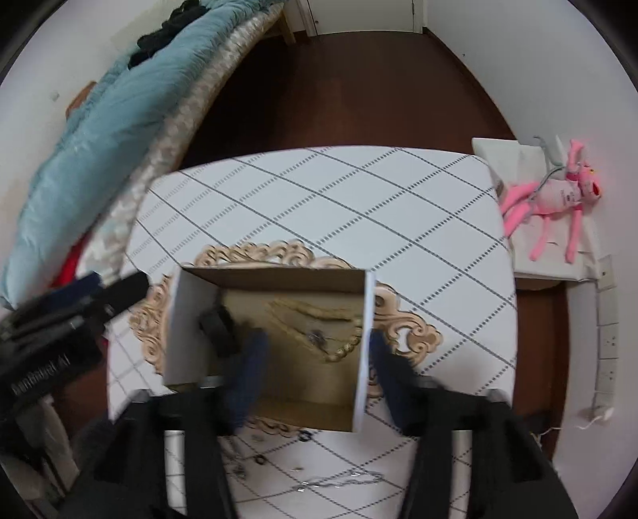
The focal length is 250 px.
The z-distance from the camera to the point at column 338, row 480 is 18.4 centimetres.
Weighing the point at column 507, row 379 against the point at column 262, row 213 for camera distance, the nearer is the point at column 507, row 379.
In camera coordinates, the point at column 223, row 247 has a depth of 28.5 centimetres.
From the lens, the point at column 353, row 350 is about 22.1 centimetres away.
The point at column 512, row 322 appears at a camera distance of 19.4 centimetres.
In camera coordinates, the point at column 140, row 105 has a depth of 31.6 centimetres.
